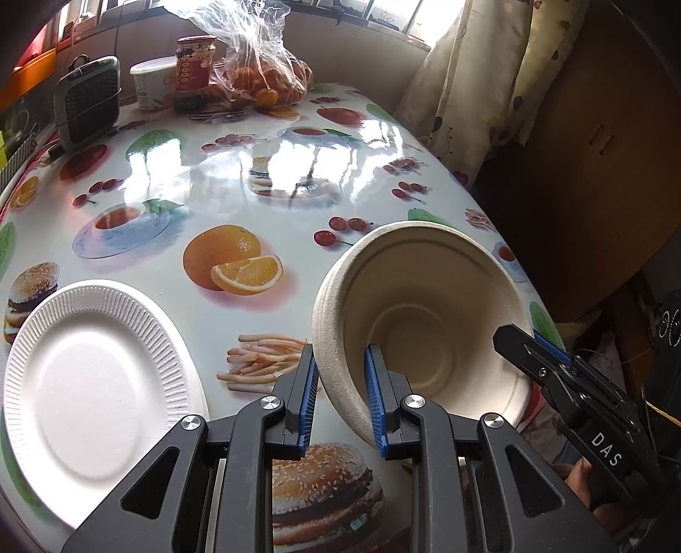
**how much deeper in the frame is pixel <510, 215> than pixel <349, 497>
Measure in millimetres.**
It's 700 millimetres deeper.

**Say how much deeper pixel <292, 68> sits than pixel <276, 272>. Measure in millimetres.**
142 millimetres, approximately.

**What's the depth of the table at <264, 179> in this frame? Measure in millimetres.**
255 millimetres or so.

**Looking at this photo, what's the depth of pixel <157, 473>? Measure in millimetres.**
44 millimetres, roughly.

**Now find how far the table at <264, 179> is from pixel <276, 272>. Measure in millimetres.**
It's about 122 millimetres.

